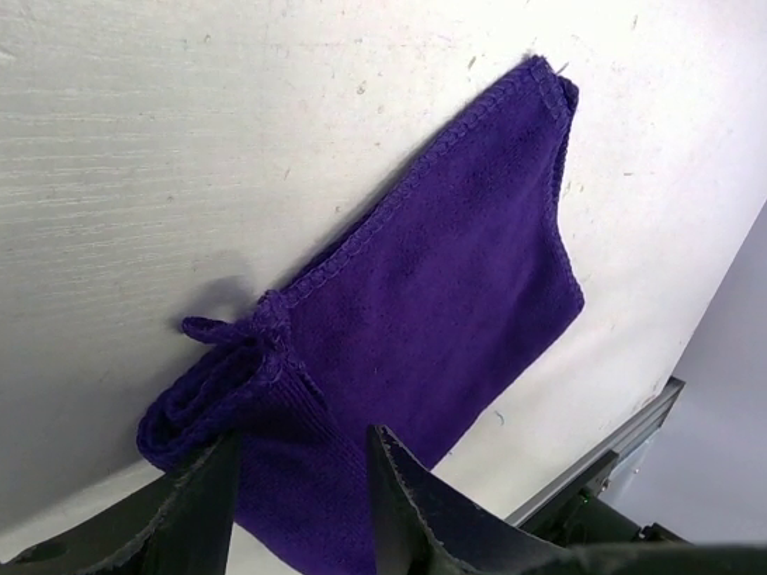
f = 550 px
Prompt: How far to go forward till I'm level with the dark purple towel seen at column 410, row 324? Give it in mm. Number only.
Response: 52

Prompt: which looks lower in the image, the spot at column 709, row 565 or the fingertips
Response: the spot at column 709, row 565

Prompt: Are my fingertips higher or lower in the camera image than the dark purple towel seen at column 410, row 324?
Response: lower

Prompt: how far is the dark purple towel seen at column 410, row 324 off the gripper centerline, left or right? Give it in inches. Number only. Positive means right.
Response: 1.4

